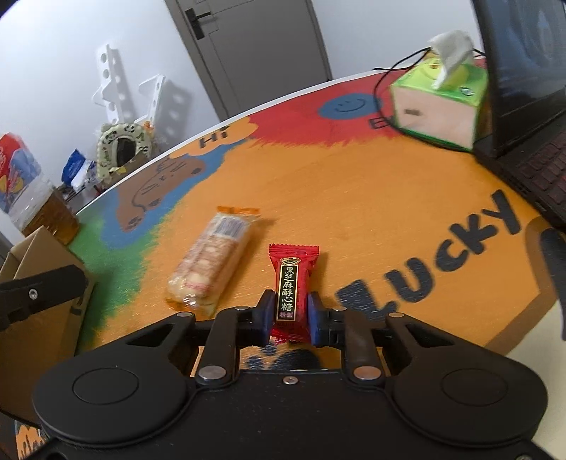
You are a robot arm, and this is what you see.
nearer of point (298, 350) and point (474, 142) - Point (298, 350)
Distance (point (154, 188), point (94, 167)) - 142.5 cm
deeper of point (327, 180) and point (349, 283) - Point (327, 180)
depth at point (437, 225) - 17.9 cm
